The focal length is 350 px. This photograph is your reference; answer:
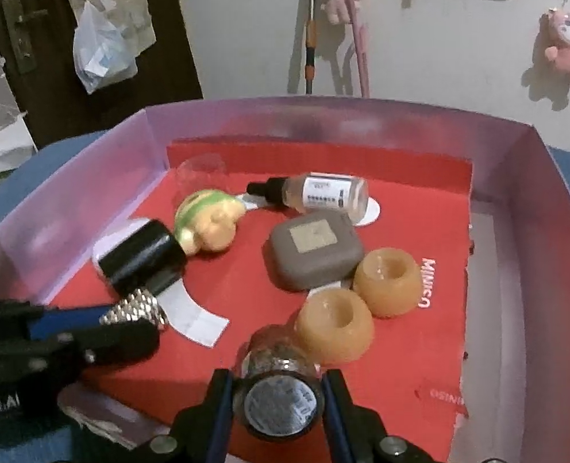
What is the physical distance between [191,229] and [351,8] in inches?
42.43

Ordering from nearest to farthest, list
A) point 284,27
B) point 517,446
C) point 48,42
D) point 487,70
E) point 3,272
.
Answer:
point 517,446 → point 3,272 → point 48,42 → point 487,70 → point 284,27

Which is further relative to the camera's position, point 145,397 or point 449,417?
point 145,397

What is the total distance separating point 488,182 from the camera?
0.717 feet

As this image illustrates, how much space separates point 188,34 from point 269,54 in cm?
38.6

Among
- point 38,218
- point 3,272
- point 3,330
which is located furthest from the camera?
point 38,218

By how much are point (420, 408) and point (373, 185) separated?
0.535 ft

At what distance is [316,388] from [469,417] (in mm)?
76

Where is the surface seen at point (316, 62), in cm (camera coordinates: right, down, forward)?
(12.1, -64.3, 122.2)

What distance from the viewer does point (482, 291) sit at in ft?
0.558

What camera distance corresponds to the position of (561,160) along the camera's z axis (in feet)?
0.916

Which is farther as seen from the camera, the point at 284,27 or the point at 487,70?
the point at 284,27

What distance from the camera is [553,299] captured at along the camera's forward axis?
0.399 ft

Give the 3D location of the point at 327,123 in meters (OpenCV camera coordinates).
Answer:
(0.031, -0.079, 0.245)

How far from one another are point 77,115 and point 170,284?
101.6 cm

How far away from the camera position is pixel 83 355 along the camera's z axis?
0.120 metres

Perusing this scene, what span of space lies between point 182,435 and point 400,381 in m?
0.098

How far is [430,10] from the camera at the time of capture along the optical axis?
0.927m

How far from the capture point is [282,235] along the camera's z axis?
0.658 ft

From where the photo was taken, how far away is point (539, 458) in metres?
0.083

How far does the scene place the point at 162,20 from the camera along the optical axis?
3.847 ft

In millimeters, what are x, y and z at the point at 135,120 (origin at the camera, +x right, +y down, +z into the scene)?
(-131, -104, 284)

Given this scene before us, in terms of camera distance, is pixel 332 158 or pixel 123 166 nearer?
pixel 332 158
